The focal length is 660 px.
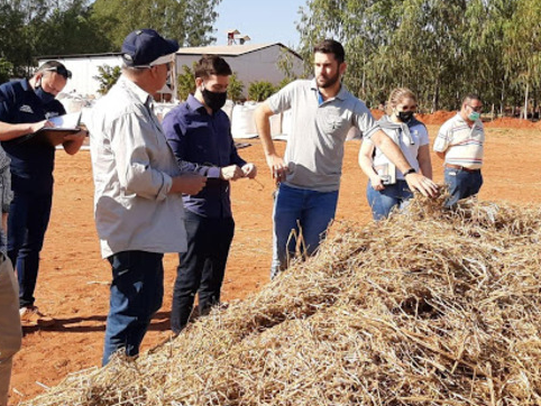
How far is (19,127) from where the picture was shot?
4.53 meters

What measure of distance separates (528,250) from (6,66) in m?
54.7

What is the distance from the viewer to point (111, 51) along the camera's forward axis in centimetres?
7711

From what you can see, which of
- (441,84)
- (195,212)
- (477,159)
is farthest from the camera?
(441,84)

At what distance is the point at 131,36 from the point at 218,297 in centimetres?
213

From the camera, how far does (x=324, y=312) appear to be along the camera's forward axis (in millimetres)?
2634

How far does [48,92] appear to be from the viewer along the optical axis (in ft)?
16.6

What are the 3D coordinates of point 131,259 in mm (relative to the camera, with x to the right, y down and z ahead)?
(-677, 277, 3210)

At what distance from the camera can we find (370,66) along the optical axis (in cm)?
3797

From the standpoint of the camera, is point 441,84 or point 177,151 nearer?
point 177,151

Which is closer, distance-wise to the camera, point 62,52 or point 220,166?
point 220,166

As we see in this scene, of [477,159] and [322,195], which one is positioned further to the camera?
[477,159]

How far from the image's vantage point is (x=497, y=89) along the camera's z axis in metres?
38.7

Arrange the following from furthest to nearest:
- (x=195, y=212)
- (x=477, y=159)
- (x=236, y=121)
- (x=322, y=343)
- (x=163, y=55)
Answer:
(x=236, y=121)
(x=477, y=159)
(x=195, y=212)
(x=163, y=55)
(x=322, y=343)

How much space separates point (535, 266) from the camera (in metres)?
2.92

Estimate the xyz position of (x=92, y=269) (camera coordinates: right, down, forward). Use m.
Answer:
(-1.86, 0.70, 6.85)

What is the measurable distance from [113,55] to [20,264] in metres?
50.4

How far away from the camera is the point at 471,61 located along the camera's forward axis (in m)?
37.7

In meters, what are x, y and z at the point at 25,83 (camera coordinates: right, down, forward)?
(-1.85, -0.90, 4.91)

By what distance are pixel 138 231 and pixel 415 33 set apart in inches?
1418

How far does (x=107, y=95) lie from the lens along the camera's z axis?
3211 millimetres

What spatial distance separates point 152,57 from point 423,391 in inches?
77.6

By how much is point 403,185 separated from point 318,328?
314 cm
